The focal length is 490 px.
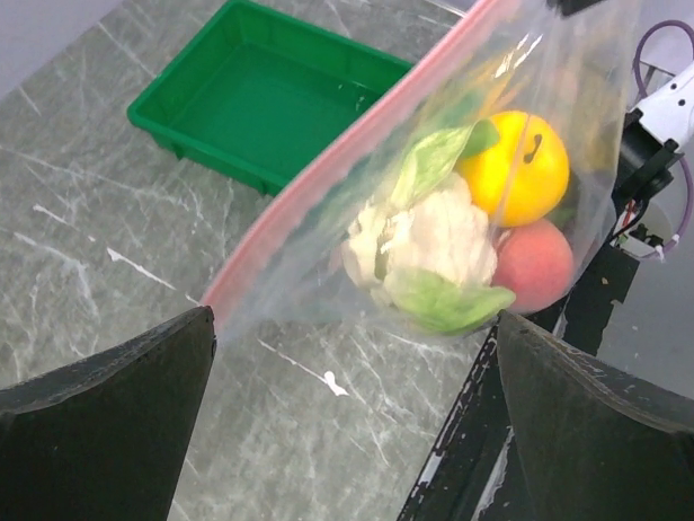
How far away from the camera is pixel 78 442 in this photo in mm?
84

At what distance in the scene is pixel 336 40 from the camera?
650mm

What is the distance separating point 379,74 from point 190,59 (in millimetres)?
248

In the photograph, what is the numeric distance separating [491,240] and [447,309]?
0.188ft

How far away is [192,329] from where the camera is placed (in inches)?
5.28

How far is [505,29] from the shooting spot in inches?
6.87

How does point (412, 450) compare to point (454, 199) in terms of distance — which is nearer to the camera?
point (454, 199)

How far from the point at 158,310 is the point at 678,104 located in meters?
0.580

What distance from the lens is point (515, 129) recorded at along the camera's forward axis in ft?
0.955

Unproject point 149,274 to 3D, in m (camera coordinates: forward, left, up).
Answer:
(0.570, 0.226, -0.016)

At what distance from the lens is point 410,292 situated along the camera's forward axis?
0.280 meters

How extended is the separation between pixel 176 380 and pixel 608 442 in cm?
9.8

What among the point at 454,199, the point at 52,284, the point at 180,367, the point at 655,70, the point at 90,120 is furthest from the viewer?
the point at 655,70

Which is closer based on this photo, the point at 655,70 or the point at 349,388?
the point at 349,388

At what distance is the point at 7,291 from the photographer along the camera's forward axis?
0.560 meters

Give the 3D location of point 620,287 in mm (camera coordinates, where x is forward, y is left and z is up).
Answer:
(567, -331, -32)

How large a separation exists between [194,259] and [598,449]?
547 millimetres

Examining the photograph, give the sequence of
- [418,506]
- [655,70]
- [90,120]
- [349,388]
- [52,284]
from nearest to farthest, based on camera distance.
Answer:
[418,506]
[349,388]
[52,284]
[90,120]
[655,70]

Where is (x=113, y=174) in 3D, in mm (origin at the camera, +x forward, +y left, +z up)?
(628, 294, 109)

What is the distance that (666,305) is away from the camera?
0.560 m

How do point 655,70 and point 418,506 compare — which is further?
point 655,70

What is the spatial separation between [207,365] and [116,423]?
0.052 m

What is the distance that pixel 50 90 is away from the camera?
2.241ft
